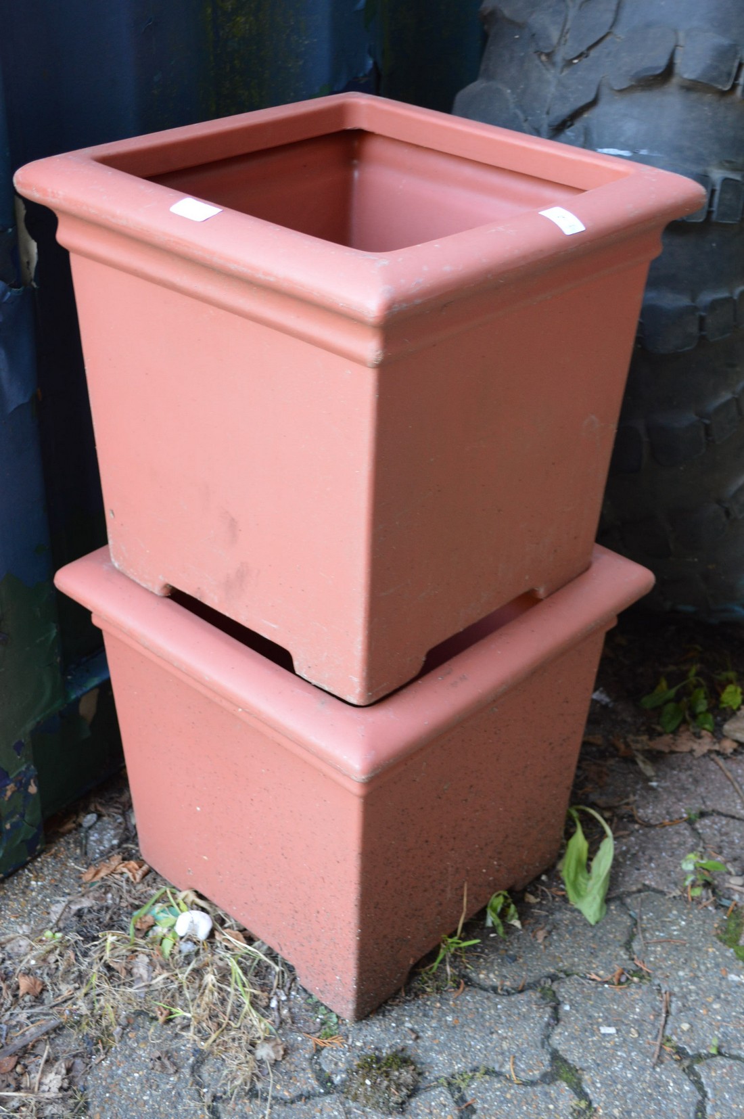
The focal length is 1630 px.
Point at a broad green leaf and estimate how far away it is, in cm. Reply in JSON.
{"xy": [584, 874], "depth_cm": 179.4}
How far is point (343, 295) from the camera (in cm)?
123.4
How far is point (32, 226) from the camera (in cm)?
156.7
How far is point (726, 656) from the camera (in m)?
2.142
